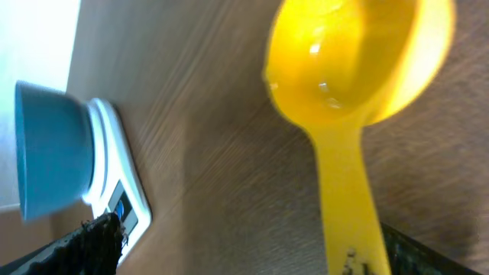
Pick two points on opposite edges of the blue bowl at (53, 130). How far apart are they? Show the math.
True span ~ 14.2 cm
Edges: (52, 90), (57, 209)
Apparent span = sqrt((57 - 52)**2 + (209 - 90)**2) = 119 px
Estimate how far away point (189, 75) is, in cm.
21.2
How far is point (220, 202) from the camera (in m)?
0.19
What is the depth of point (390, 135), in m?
0.10
